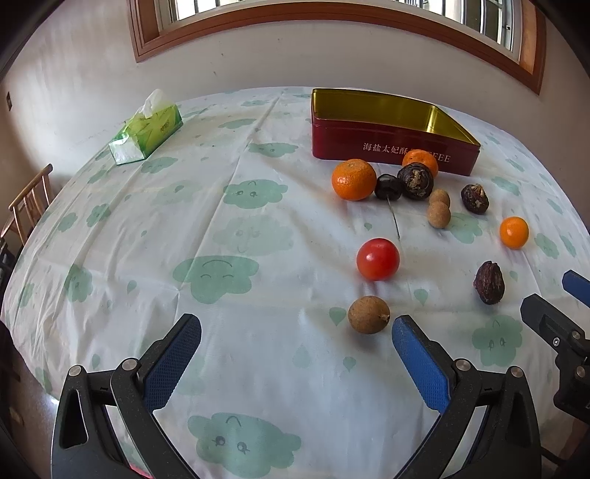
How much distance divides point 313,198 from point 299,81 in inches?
23.73

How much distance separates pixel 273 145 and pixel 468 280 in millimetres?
277

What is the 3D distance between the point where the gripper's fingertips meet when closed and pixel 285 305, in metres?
0.020

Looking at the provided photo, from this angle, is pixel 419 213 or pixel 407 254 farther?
pixel 419 213

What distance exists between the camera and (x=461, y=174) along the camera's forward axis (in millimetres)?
240

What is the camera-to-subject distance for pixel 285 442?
94 mm

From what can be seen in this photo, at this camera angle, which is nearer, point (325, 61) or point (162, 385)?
point (162, 385)

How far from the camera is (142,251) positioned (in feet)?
0.601

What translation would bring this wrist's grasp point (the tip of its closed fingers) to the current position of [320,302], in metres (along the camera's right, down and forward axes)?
(0.016, 0.001, 0.019)

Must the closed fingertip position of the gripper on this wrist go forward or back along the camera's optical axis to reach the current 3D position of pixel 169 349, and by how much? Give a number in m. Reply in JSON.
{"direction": "back", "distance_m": 0.057}

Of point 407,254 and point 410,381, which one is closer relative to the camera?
point 410,381

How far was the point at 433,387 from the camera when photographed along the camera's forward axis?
0.198 feet

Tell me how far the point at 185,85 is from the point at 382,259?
2.888 feet

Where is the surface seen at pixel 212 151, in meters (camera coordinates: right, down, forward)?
(-0.119, -0.138, 0.284)

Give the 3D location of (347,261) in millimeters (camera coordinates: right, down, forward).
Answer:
(38, 9, 168)

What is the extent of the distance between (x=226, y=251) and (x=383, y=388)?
15.2 centimetres

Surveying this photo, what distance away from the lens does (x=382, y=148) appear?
9.19 inches

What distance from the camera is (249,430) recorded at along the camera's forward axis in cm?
9.9

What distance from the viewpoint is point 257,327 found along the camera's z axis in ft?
0.460

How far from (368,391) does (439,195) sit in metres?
0.181

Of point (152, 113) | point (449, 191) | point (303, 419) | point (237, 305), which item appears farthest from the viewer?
point (152, 113)

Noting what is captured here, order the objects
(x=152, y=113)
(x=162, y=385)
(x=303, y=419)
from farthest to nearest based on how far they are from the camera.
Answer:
1. (x=152, y=113)
2. (x=303, y=419)
3. (x=162, y=385)

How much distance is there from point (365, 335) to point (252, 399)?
81mm

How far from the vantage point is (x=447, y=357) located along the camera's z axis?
0.066m

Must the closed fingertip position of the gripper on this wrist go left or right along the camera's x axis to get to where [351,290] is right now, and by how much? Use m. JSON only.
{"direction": "right", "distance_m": 0.039}

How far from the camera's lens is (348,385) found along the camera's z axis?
114mm

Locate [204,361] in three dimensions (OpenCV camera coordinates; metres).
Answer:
(-0.060, 0.072, 0.125)
